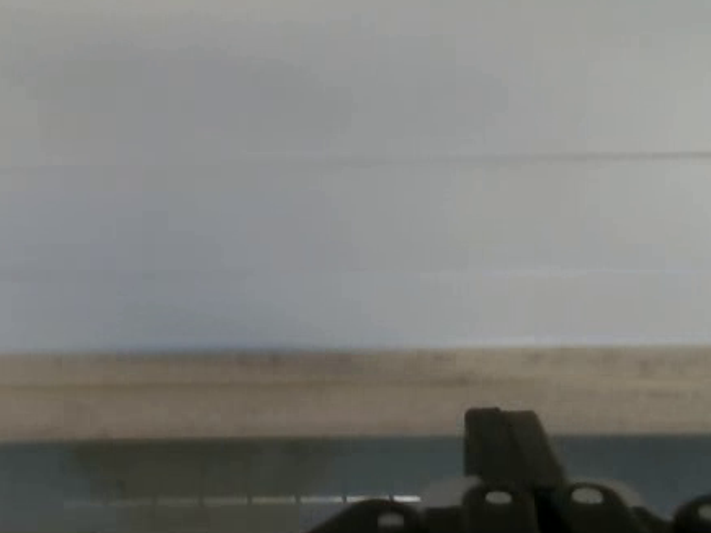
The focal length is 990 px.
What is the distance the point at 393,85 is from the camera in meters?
0.252

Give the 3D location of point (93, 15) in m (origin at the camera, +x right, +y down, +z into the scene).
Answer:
(-0.064, -0.062, 0.244)

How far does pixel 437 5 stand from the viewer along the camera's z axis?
0.799 ft

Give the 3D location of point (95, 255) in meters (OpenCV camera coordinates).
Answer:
(-0.069, -0.003, 0.260)

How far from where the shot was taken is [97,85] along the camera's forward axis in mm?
252

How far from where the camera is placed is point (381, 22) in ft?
0.804

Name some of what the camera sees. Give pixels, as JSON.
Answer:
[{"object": "door glass", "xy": [49, 478]}]

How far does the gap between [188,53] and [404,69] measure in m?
0.054

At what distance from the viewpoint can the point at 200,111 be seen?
0.835 ft

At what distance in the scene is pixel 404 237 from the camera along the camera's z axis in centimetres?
26.2

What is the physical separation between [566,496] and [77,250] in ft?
0.534

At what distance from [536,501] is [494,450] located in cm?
1.9

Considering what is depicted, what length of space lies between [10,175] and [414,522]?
172 millimetres

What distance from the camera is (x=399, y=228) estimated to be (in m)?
0.262

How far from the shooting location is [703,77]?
0.825 feet

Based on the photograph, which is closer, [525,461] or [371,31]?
[525,461]

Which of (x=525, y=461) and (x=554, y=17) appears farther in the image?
(x=554, y=17)

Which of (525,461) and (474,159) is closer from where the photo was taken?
(525,461)
